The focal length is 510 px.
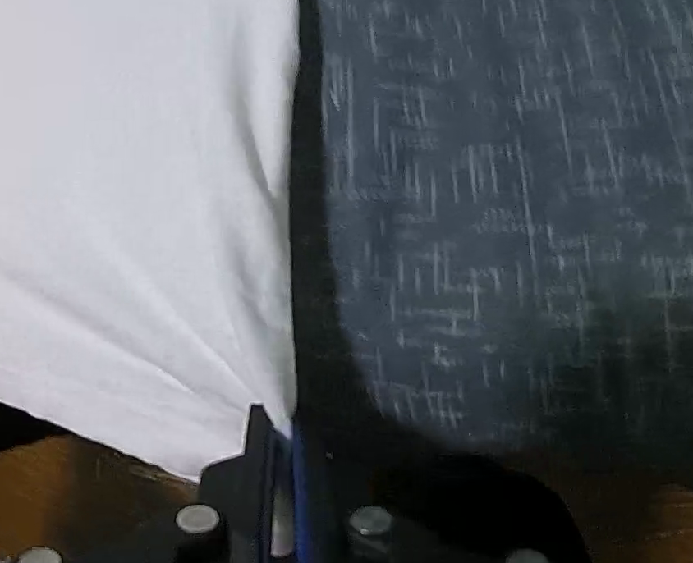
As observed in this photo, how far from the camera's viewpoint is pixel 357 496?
0.090m

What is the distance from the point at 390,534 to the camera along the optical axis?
0.078 meters

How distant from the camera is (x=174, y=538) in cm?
7.0

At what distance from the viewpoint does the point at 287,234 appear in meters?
0.161

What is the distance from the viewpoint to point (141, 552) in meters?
0.066

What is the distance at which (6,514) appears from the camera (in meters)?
0.884

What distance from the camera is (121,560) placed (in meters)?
0.063
